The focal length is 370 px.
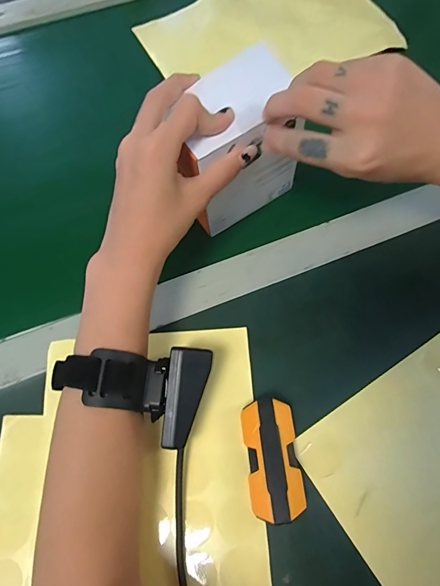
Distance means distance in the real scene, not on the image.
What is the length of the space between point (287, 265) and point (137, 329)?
0.16 m

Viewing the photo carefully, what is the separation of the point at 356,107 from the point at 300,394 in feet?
0.67

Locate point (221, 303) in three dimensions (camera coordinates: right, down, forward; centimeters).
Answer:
(0.2, 1.0, 32.1)

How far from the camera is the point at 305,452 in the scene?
272mm

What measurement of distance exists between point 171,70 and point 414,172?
1.055ft

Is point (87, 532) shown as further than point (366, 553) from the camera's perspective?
No

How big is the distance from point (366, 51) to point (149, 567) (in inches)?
21.94

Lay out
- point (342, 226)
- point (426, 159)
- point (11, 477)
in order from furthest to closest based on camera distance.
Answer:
1. point (342, 226)
2. point (11, 477)
3. point (426, 159)

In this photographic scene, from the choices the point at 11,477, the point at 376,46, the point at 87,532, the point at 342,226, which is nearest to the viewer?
the point at 87,532

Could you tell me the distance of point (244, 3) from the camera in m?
0.48

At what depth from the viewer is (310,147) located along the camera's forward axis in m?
0.23

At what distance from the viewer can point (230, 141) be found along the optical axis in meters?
0.27

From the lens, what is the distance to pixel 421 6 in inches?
26.47

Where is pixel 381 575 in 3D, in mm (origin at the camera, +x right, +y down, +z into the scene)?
(110, 193, 240)

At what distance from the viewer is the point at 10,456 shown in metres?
0.28

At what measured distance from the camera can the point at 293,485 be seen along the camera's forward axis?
0.25 meters

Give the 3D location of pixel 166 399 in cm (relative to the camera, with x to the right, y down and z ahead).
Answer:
(-3.6, 7.3, 24.8)

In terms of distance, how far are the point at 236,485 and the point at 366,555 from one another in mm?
100

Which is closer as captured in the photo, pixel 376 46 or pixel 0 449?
pixel 0 449

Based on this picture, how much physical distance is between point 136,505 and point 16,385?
146 mm

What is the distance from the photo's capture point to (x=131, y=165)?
24.1cm

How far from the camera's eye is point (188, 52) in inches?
17.59

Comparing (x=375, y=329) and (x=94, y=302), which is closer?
(x=94, y=302)
